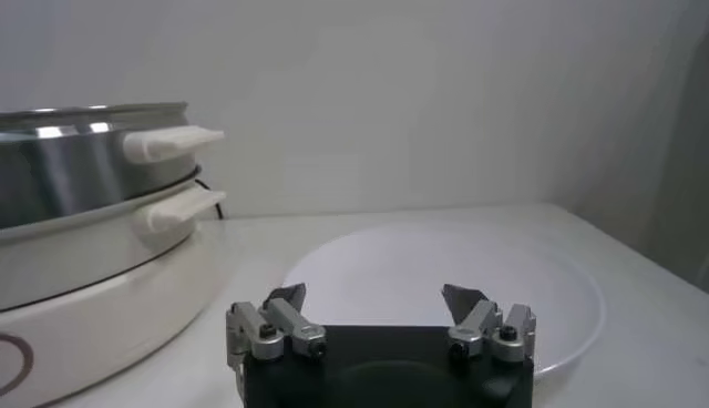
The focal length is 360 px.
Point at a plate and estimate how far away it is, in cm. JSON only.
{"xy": [374, 275], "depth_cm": 43.3}
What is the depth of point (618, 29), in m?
0.56
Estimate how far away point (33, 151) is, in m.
0.24
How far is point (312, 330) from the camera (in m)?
0.15
